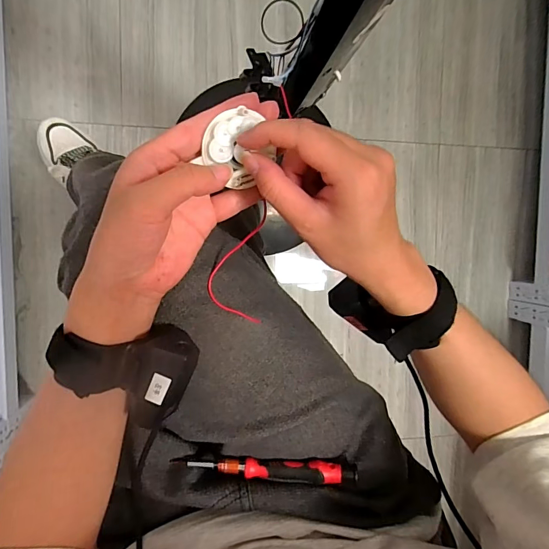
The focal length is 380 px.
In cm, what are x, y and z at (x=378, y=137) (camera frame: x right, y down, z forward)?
(26.9, -35.3, 99.2)

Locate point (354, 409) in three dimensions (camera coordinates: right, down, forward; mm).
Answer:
(76, 128, 364)

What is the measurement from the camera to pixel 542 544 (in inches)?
9.85

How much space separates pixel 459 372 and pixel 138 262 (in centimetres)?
25.1

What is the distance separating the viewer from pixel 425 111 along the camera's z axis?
3.285ft

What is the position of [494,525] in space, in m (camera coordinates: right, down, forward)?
(0.159, 0.181, 0.278)

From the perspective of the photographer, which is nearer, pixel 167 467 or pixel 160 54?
pixel 167 467

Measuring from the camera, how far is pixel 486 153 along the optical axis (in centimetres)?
102.3

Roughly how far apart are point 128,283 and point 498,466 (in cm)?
30.7

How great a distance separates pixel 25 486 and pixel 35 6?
3.339 ft

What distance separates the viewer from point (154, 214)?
0.713 feet

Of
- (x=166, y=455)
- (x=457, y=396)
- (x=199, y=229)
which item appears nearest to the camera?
(x=199, y=229)

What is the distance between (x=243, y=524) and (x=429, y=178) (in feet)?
3.05

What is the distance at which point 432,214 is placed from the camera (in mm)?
1020

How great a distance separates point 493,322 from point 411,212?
38.4cm

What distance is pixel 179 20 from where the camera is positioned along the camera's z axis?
0.90 metres

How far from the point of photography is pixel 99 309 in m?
0.24

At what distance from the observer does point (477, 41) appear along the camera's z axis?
100.8cm

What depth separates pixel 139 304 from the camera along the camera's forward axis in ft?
0.85

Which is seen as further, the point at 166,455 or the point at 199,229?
the point at 166,455

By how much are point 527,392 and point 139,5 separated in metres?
1.05

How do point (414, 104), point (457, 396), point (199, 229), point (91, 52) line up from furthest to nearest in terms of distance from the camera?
point (414, 104), point (91, 52), point (457, 396), point (199, 229)

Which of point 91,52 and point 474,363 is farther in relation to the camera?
point 91,52
